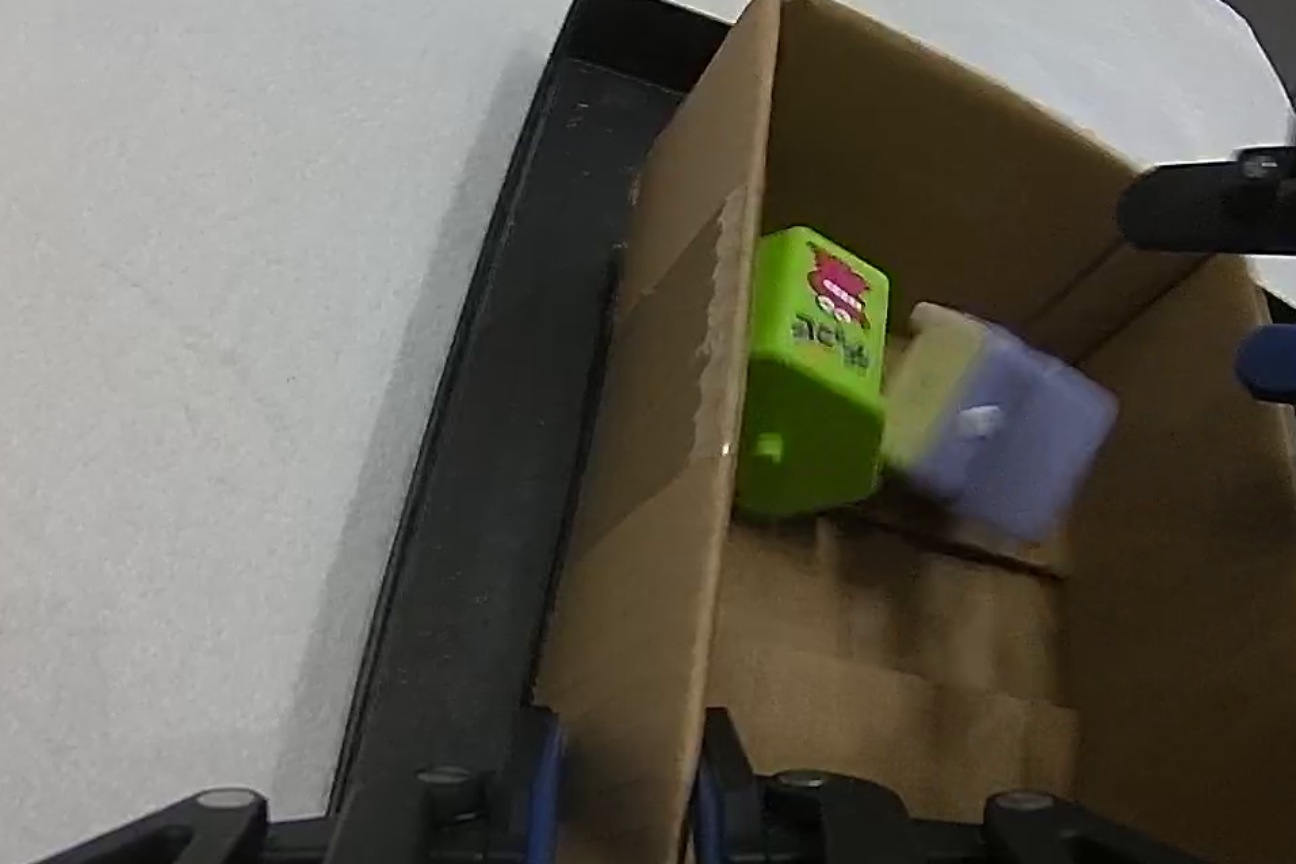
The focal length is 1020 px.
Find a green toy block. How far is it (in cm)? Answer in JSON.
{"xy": [815, 415], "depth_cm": 21.0}
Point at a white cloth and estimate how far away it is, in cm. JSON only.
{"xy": [56, 35], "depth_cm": 24.9}
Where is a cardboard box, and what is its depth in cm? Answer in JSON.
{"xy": [1139, 665], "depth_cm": 22.3}
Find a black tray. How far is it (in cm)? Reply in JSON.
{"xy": [454, 635], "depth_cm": 21.1}
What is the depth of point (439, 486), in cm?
22.5
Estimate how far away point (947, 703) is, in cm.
23.1
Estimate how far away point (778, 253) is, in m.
0.219
